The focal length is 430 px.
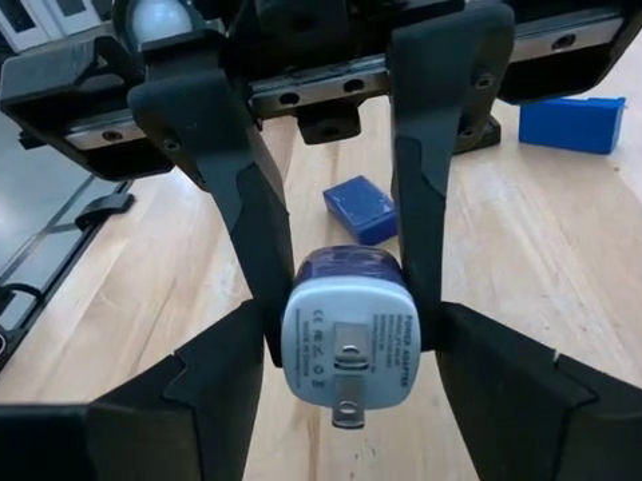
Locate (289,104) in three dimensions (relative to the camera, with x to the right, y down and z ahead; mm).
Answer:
(-10, -43, 135)

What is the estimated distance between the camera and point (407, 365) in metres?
0.090

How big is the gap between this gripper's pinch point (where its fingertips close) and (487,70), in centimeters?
7.2

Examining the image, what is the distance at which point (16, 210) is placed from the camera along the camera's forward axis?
8.555 ft

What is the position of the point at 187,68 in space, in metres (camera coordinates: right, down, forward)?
(-0.034, -0.044, 0.108)

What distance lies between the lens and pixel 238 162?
111 mm

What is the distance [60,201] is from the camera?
8.353 ft

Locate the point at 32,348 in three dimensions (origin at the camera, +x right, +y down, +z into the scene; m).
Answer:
(-0.207, 0.077, 0.299)

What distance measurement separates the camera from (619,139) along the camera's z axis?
30.9 centimetres

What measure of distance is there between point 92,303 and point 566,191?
13.52 inches

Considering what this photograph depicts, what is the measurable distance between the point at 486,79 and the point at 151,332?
250 mm

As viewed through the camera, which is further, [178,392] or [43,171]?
[43,171]

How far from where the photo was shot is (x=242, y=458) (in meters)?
0.084

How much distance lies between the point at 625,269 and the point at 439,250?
179 mm

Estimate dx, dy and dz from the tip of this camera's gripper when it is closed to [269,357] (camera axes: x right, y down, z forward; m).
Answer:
(-0.035, 0.046, 0.129)

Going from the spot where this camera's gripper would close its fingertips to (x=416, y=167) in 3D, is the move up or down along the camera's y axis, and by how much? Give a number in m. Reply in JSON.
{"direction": "up", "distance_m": 0.036}

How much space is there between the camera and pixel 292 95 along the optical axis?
0.134 meters

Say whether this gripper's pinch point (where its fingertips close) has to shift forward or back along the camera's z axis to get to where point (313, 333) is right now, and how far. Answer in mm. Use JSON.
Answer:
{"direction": "back", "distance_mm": 19}

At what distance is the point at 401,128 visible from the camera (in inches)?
4.18

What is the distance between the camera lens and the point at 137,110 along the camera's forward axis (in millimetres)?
108

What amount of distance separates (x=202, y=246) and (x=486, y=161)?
0.752 feet

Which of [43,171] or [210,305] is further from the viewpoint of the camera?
[43,171]

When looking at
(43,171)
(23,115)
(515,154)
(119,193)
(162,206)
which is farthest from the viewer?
(43,171)

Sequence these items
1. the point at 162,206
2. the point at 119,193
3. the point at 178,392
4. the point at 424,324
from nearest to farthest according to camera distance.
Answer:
the point at 178,392
the point at 424,324
the point at 162,206
the point at 119,193

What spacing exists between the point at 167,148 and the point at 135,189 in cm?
36.9

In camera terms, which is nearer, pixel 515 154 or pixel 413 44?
pixel 413 44

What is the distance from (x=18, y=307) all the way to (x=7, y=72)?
0.906 ft
